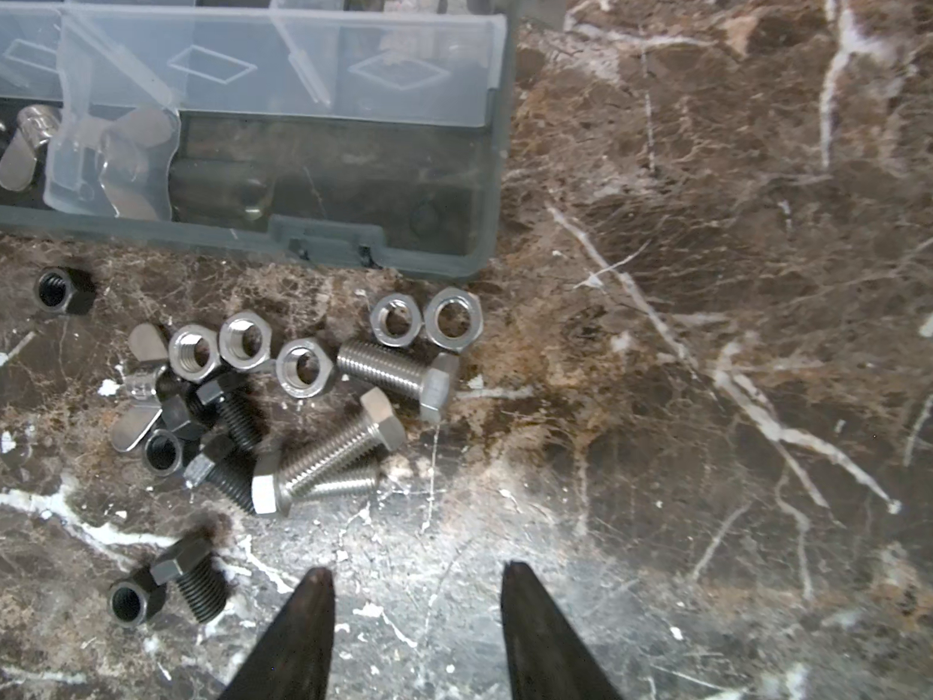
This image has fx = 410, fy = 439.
Find the left/right offset of the black nut seen at (66,290) relative to the tips of the gripper. I need it in mm.
The lateral move that lines the hand up with the black nut seen at (66,290) is 161 mm left.
Does the TCP fall short of the black nut seen at (66,290) after 240 mm along its heading?
no
Point the gripper at the black nut seen at (66,290): going by the camera picture, up or down?
To point straight at the black nut seen at (66,290), the robot's hand shifts in its camera picture up.
